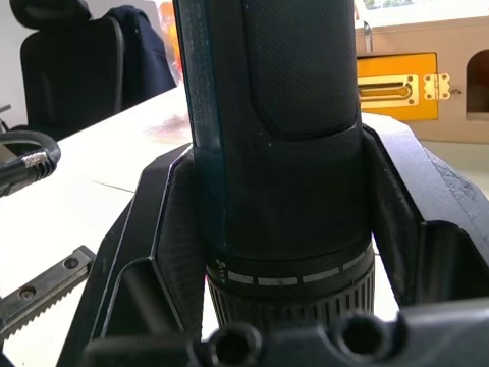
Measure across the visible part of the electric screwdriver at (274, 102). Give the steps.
True span: about 3.2 cm
Edge pixels: (189, 109), (358, 96)
Apparent span = sqrt((358 - 189)^2 + (109 - 96)^2) = 169 px
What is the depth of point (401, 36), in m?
0.39
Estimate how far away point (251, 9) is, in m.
0.07
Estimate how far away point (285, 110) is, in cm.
7.0
